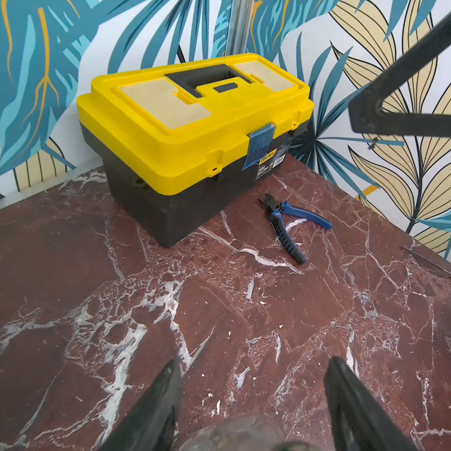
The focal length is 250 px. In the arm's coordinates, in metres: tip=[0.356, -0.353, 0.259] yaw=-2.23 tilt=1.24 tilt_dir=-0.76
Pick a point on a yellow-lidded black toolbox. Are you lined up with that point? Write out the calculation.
Yellow-lidded black toolbox: at (191, 129)
Going straight down, the gripper lands at: (193, 439)
Error right in the picture ≈ -0.059 m
Error up in the picture ≈ 0.246 m
Picture right, in the arm's axes = (cos(yaw), sin(yaw)) = (cos(-2.23), sin(-2.23)) = (-0.612, -0.790)
Picture up, in the arm's axes = (-sin(yaw), cos(yaw)) = (0.790, -0.612)
Move = error right · picture right + error up · picture up = -0.059 · (-0.612, -0.790) + 0.246 · (0.790, -0.612) = (0.230, -0.104) m
Target = tip + move = (0.356, -0.353) + (0.230, -0.104) = (0.586, -0.457) m
Distance to move = √(0.230² + (-0.104)²) = 0.252 m
Lined up (within 0.02 m)? 0.252 ≥ 0.02, so no
